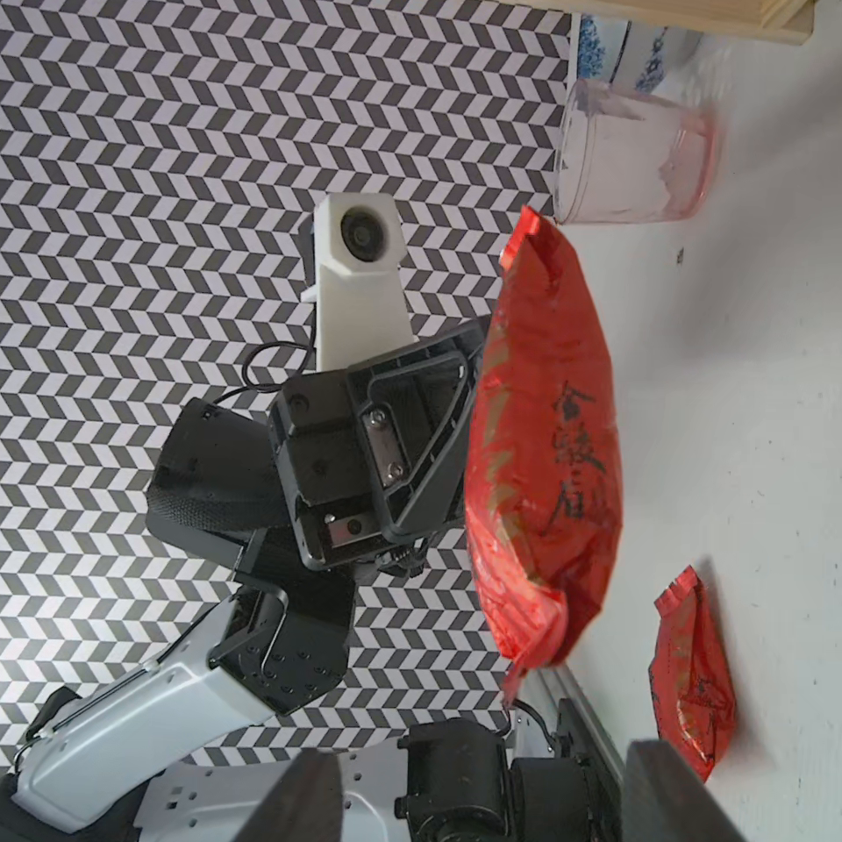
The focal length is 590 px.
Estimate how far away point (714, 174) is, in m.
0.298
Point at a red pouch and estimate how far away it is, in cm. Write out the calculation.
Location: (690, 681)
Endpoints: (650, 683), (727, 666)
Size in pixels = √((727 − 650)² + (683 − 666)²) = 79 px
Real size ≈ 3.5 cm
Distance = focal length × real size ÷ size in pixels = 590 × 3.5 ÷ 79 = 26.1 cm
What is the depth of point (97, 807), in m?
0.372
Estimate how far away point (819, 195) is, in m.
0.228
